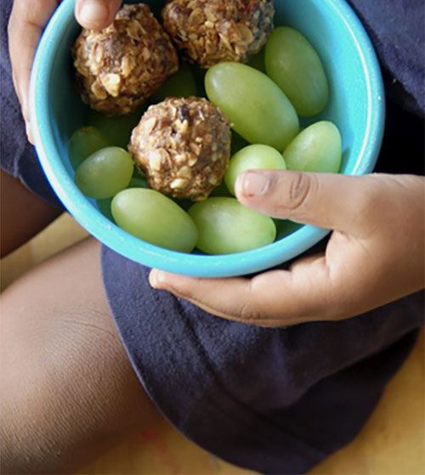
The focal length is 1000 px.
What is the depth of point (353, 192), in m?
0.31
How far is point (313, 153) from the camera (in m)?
0.32
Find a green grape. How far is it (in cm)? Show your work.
Location: (252, 104)
Opposite edges: (212, 67), (291, 138)
Size in the image = √((291 − 212)² + (138 − 67)²) = 106 px
True size ≈ 3.5 cm
Depth = focal length × true size ÷ size in the image = 1000 × 3.5 ÷ 106 = 33.0 cm
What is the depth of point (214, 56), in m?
0.33
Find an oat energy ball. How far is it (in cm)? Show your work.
Location: (123, 61)
Opposite edges: (87, 103), (157, 21)
Size in the image = √((157 − 87)² + (103 − 21)²) = 108 px
True size ≈ 3.5 cm
Depth = focal length × true size ÷ size in the image = 1000 × 3.5 ÷ 108 = 32.4 cm
